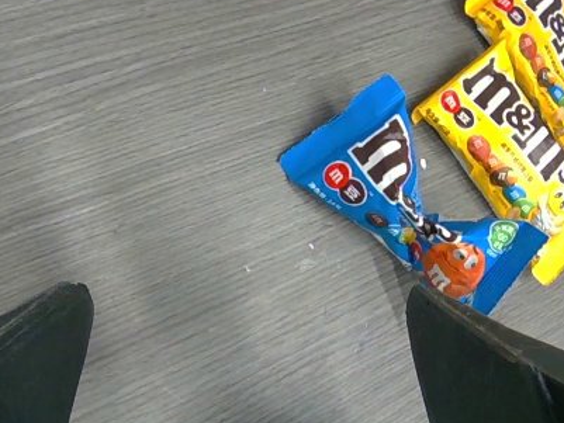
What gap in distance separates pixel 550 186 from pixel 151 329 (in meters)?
0.219

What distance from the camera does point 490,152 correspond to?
11.37 inches

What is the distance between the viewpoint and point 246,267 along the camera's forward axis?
0.835 ft

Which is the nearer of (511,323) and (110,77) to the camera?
(110,77)

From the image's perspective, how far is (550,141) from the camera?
0.296 meters

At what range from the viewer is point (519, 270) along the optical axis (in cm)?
25.2

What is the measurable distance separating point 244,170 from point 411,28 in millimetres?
128

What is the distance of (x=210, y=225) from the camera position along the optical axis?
0.249 m

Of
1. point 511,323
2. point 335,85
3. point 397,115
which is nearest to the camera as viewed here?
point 397,115

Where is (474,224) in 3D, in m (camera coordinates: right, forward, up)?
(0.087, 0.254, -0.006)

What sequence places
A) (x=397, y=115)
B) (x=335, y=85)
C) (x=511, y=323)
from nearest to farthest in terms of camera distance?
(x=397, y=115)
(x=335, y=85)
(x=511, y=323)

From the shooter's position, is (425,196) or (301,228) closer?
(301,228)

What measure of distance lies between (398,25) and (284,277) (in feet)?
0.491

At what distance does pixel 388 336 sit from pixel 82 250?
0.512 feet

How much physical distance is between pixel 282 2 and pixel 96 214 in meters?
0.137

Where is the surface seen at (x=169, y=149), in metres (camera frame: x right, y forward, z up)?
(-0.050, 0.245, 0.027)

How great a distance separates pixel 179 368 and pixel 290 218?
0.283ft

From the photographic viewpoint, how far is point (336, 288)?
272 mm

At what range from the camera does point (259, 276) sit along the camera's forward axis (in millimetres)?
257

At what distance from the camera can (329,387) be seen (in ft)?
0.873

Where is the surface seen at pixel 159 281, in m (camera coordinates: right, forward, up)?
(-0.053, 0.238, -0.031)

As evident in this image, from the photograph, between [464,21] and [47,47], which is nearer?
[47,47]

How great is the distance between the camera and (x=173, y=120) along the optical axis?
247 millimetres
